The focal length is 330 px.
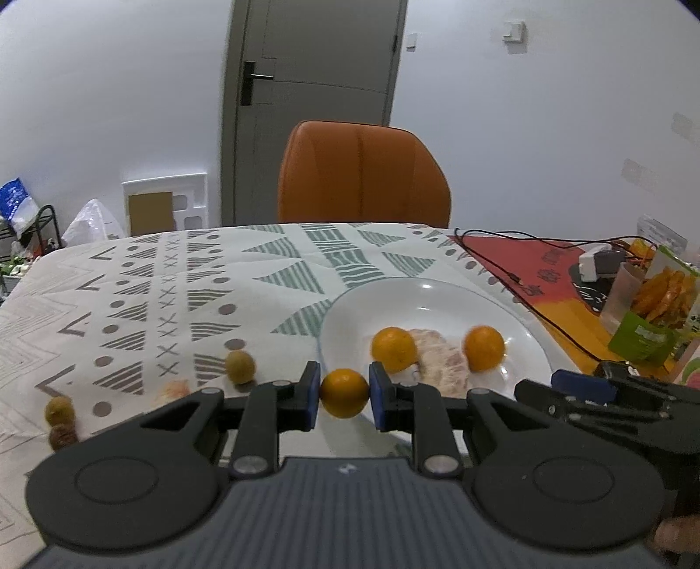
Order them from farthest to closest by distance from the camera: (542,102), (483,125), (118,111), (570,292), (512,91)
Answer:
(118,111) → (483,125) → (512,91) → (542,102) → (570,292)

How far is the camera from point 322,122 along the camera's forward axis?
732 millimetres

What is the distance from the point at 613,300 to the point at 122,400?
2.028ft

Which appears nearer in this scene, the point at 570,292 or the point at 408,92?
the point at 570,292

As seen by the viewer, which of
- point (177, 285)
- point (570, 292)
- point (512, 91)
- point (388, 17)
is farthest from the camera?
point (388, 17)

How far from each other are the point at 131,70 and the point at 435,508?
1.809 meters

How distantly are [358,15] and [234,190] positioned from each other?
1.168 m

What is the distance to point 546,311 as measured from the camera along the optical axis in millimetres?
406

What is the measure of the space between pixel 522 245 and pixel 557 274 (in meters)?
0.116

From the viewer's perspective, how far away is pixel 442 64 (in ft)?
3.745

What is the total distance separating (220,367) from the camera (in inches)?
9.97

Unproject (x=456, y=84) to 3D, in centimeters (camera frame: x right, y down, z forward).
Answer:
(45.5, -86.6, 110.0)

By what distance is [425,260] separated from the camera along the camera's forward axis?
1.523 feet

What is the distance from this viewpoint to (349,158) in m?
0.765

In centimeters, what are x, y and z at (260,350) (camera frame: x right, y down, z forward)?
(-7.6, 5.2, 27.8)

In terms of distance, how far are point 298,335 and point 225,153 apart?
148.6 centimetres

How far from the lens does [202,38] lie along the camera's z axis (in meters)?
1.078

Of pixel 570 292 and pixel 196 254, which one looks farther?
pixel 570 292

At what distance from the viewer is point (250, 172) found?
155.3 cm

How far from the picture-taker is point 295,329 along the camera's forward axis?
0.301 m

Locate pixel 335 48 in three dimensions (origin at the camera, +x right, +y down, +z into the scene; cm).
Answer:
(-5.7, -124.4, 132.1)

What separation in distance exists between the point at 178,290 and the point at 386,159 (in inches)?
26.05

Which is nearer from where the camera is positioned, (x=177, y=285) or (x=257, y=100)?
(x=177, y=285)
